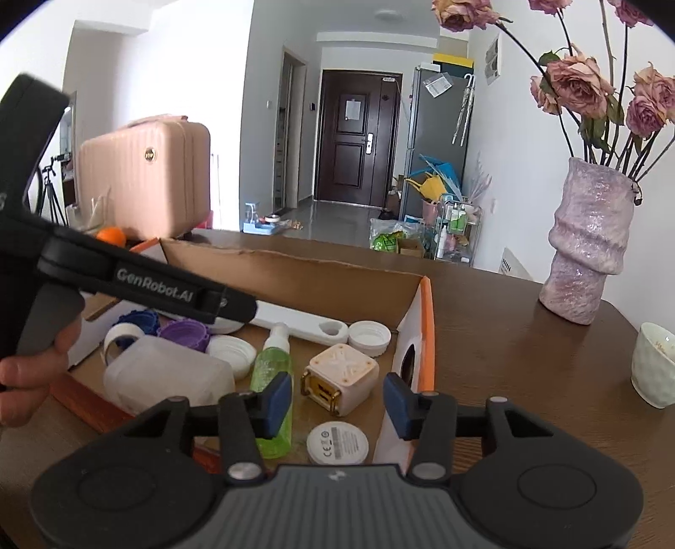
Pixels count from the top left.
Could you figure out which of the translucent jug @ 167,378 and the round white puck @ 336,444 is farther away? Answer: the translucent jug
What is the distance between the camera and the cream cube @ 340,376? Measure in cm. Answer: ~21.5 cm
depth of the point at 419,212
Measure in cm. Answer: ~279.5 cm
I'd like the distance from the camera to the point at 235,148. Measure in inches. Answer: ~95.7 in
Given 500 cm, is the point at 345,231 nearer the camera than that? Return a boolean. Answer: true
